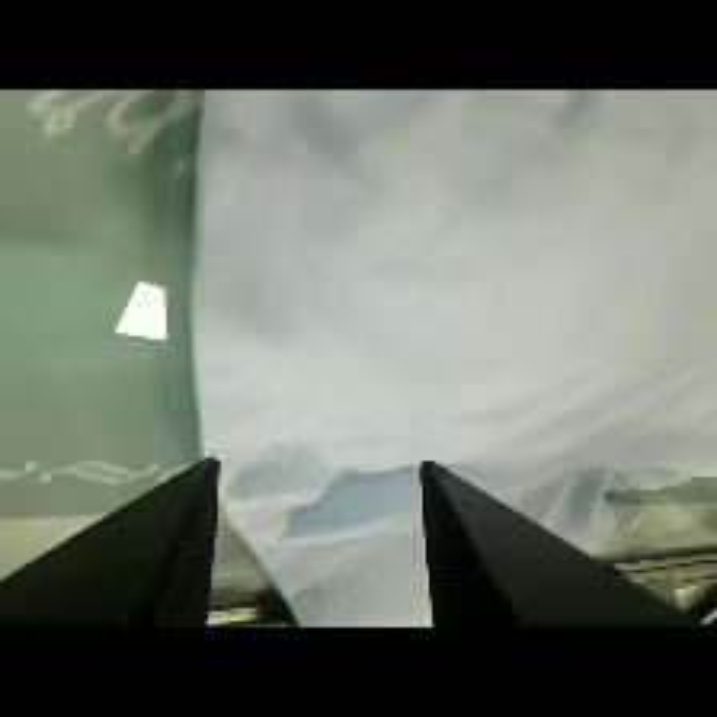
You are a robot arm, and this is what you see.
[request] need distance pixel (x=596, y=532) to pixel (x=484, y=200)
Measure in metres.
[reply] 0.284 m
[request] need distance pixel (x=91, y=152) to pixel (x=232, y=523)
Measure in metres.
[reply] 0.149 m
[request] need distance pixel (x=686, y=536) to pixel (x=696, y=222)
Measure in metres.
[reply] 0.317 m
[request] Work out which of pixel (x=235, y=340) and pixel (x=596, y=532) is closer to the camera.
[reply] pixel (x=235, y=340)
[request] Does the camera see pixel (x=91, y=152) from a shorter distance than pixel (x=696, y=222)?
[reply] yes
[request] Does pixel (x=232, y=523) appear closer to the camera than pixel (x=484, y=200) in this picture?
[reply] no
